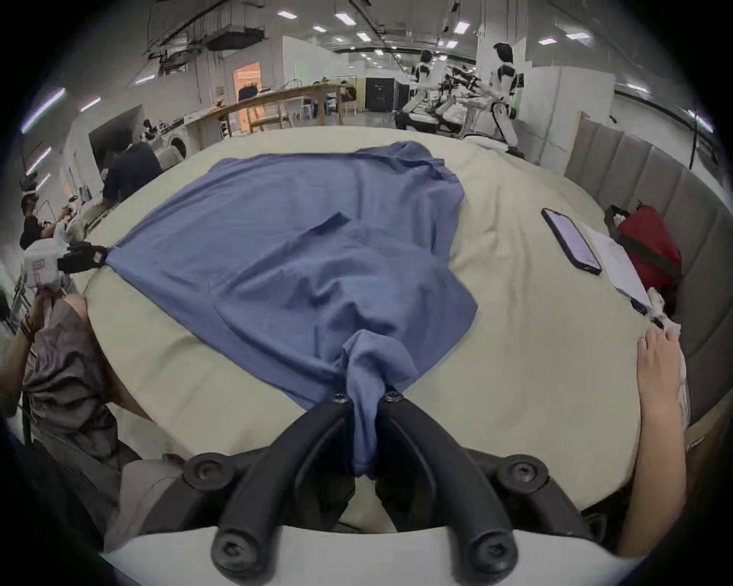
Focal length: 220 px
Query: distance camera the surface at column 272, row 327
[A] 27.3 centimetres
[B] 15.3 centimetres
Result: B
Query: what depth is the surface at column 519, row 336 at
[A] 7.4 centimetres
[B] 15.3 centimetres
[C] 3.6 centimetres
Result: B
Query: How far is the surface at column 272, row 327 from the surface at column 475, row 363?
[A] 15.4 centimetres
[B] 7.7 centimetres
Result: A
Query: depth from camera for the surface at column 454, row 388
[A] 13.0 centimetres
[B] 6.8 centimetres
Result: A
